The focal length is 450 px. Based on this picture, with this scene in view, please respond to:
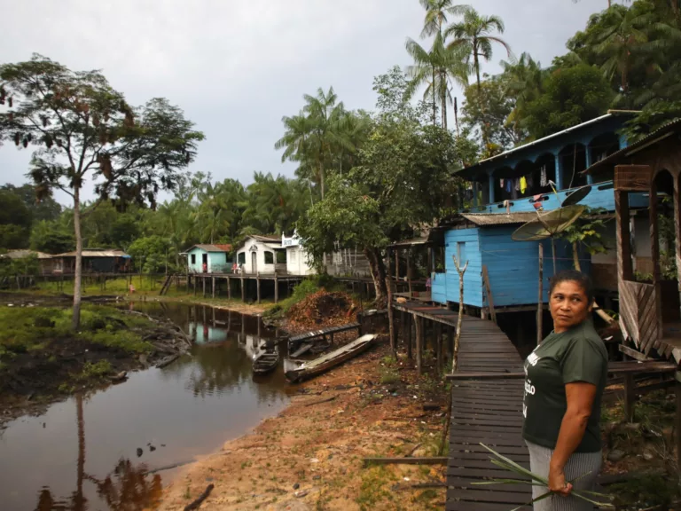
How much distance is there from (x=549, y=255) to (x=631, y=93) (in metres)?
14.3

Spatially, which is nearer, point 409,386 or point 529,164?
point 409,386

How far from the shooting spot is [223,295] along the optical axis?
4091 centimetres

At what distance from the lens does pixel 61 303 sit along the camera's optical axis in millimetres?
35531

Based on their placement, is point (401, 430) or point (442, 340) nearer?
point (401, 430)

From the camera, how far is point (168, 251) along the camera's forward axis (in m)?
49.0

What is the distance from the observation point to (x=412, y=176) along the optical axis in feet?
62.9

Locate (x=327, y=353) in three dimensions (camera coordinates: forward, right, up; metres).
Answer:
(18.53, -0.53, -4.03)

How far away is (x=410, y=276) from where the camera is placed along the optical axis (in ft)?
64.7

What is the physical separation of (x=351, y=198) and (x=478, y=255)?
279 inches

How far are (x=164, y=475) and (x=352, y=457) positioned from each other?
4406mm

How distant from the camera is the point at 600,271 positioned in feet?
43.7

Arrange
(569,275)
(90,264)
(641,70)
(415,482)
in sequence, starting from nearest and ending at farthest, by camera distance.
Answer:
(569,275)
(415,482)
(641,70)
(90,264)

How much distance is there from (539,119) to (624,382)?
16.9 meters

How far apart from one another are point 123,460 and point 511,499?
390 inches

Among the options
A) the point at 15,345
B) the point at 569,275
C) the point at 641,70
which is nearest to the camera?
the point at 569,275

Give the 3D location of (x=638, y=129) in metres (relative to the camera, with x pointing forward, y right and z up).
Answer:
(13.01, 8.61, 3.62)

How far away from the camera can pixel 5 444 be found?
11.7m

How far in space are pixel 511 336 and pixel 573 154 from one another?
283 inches

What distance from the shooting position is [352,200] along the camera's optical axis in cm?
1895

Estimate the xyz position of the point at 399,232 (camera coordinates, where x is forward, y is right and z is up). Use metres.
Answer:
(21.12, 2.76, 1.06)

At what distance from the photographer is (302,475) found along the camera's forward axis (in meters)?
8.81

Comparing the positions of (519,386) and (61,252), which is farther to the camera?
(61,252)
